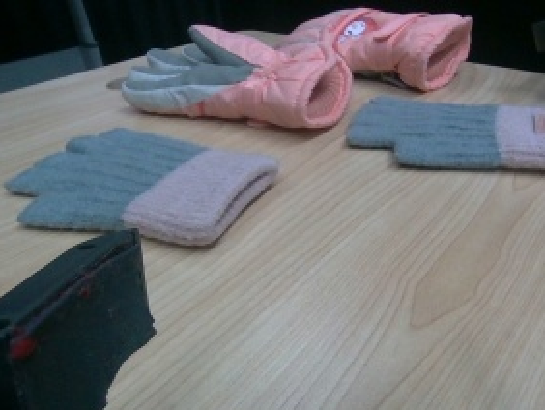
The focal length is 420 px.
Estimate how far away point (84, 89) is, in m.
0.424
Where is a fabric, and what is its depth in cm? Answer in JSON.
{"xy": [441, 136], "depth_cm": 28.4}
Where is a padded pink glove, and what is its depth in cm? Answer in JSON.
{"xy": [414, 45], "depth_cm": 35.6}
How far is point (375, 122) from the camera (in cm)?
30.9
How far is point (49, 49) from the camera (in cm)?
147.2
